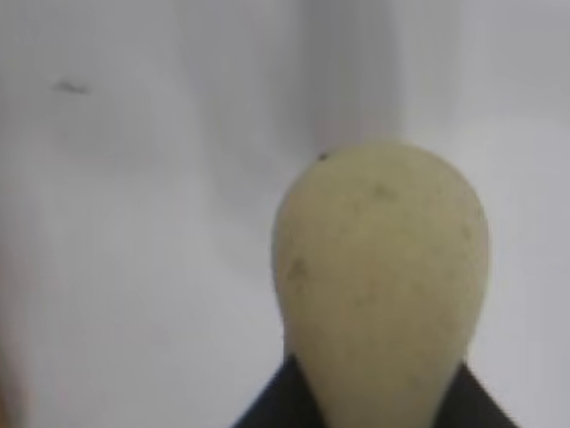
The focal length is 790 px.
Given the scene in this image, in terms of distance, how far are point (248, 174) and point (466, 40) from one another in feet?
0.17

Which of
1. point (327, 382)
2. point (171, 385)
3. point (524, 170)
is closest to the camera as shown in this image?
point (327, 382)

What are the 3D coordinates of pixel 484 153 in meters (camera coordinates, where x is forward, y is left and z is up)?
(0.147, -0.038, 0.011)

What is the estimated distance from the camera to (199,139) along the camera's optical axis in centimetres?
15.7

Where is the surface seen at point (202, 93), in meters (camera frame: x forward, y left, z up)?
(0.152, 0.016, 0.023)

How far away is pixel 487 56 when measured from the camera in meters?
0.14

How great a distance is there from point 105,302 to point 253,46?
7.1 cm

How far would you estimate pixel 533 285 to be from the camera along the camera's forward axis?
159 millimetres

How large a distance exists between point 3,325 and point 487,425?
0.453 feet

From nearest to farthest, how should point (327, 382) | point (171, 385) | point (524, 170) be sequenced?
1. point (327, 382)
2. point (524, 170)
3. point (171, 385)

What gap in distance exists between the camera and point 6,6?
0.15 meters

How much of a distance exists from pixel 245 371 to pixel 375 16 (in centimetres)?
8.9

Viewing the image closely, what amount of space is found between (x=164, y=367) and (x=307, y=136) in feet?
0.23

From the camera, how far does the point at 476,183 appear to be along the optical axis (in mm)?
150

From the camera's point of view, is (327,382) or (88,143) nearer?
(327,382)

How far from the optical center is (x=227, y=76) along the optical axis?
14.9cm

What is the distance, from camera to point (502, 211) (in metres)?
0.15

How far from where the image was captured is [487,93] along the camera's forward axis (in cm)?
14.0

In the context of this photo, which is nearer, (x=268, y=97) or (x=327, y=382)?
(x=327, y=382)

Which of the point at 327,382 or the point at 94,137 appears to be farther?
the point at 94,137

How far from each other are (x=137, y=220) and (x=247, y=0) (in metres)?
0.06

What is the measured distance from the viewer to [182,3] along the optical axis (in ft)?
0.47

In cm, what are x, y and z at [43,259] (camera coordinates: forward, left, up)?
(18.0, 5.2, -1.0)
